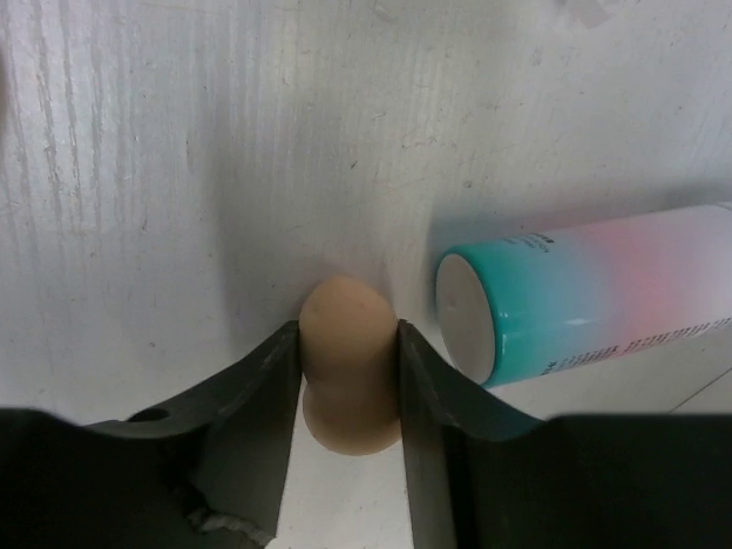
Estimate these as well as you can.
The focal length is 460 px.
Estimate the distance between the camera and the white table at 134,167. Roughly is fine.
117 millimeters.
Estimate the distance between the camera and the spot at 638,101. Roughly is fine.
149 millimeters.
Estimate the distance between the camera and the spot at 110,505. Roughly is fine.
45 millimeters.
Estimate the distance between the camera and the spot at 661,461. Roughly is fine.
31 millimeters.
